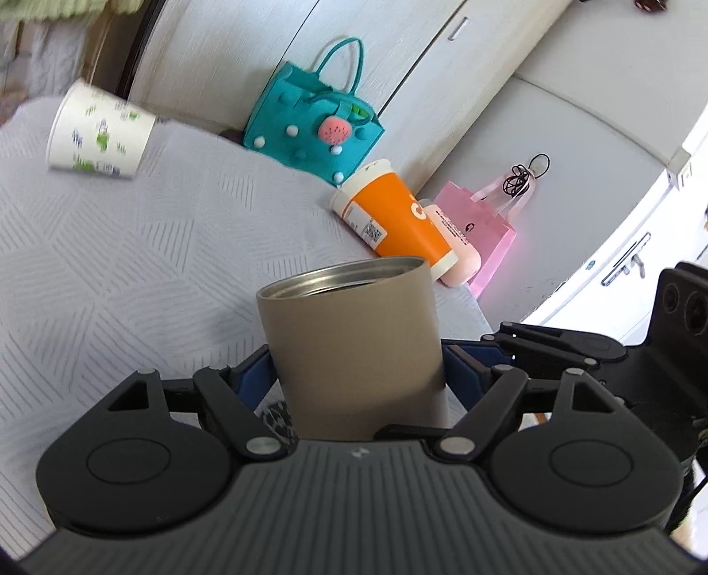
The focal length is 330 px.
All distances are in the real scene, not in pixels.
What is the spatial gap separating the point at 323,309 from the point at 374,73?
3.028ft

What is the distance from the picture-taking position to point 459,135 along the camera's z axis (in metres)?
1.09

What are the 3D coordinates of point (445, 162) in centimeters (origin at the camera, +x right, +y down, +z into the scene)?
(33.4, -42.0, 118.4)

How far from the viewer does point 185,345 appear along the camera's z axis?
161 millimetres

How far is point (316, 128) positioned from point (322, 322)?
2.252 ft

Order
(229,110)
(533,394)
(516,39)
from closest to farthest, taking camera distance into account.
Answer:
(533,394) < (229,110) < (516,39)

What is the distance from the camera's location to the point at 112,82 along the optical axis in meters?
0.72

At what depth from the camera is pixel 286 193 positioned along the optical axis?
0.34 meters

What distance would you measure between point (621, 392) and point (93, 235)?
12.30 inches

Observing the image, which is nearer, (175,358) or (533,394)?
(533,394)

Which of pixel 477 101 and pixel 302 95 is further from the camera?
pixel 477 101

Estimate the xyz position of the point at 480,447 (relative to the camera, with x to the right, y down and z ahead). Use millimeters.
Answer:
(24, 35, 56)

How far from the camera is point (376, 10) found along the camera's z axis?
2.197 feet

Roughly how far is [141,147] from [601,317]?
1.19 m

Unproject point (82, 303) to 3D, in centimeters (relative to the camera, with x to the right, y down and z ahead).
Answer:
(-15.0, 1.7, 13.2)

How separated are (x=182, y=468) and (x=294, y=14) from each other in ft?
2.93

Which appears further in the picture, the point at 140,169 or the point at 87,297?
the point at 140,169

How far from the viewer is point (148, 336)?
14.9 centimetres

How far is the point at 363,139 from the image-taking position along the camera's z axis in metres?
0.75

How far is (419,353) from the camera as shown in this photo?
0.363 ft

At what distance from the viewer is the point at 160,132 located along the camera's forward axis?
0.897 feet

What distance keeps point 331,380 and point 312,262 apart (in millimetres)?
185

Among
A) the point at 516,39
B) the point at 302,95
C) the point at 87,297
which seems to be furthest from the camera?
the point at 516,39
